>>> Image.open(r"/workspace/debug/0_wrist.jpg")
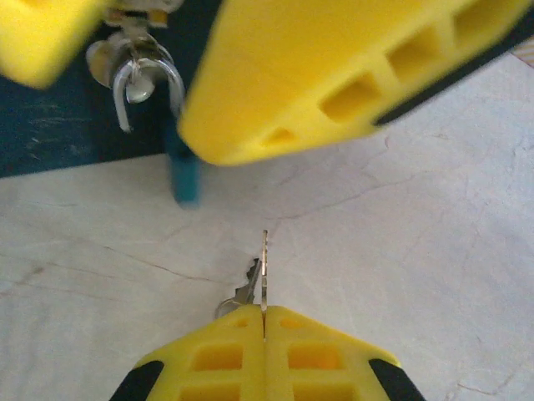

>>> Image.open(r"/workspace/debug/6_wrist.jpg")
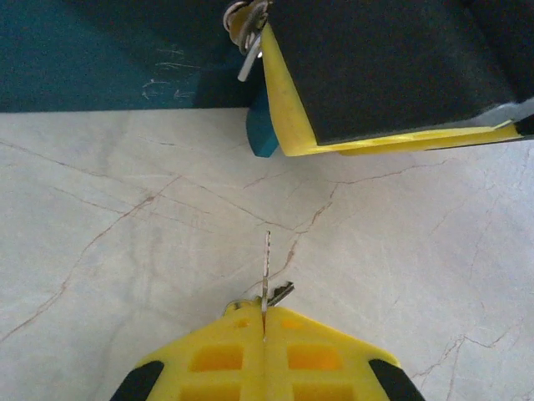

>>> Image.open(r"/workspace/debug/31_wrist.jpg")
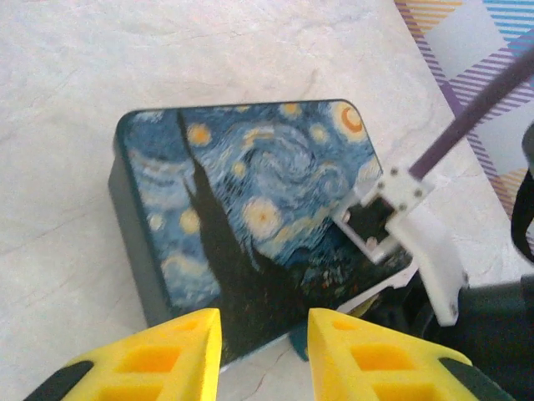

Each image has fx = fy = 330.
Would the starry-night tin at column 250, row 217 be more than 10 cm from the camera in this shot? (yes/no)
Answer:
Yes.
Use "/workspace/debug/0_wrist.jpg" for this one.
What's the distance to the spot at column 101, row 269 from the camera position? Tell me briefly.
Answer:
Estimated at 10.0 cm.
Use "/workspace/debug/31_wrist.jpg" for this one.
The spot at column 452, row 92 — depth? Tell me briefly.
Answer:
That's 54.0 cm.
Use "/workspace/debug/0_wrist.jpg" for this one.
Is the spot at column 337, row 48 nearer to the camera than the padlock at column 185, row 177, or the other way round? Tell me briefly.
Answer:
That's the spot at column 337, row 48.
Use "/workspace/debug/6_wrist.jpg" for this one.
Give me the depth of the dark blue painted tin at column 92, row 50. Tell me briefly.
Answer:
The camera is 9.2 cm from the dark blue painted tin at column 92, row 50.
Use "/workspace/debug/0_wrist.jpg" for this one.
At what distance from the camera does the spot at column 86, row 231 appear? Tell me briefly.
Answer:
10.5 cm, roughly.
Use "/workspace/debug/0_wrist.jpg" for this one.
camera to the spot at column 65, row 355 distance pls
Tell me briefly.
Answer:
Roughly 8.5 cm.
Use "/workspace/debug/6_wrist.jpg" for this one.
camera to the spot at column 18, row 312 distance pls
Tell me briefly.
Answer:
The camera is 8.2 cm from the spot at column 18, row 312.
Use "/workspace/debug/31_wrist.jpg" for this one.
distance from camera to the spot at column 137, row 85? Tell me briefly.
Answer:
Around 24.6 cm.
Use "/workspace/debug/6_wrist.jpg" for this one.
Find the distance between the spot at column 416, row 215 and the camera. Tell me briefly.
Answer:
About 16.3 cm from the camera.
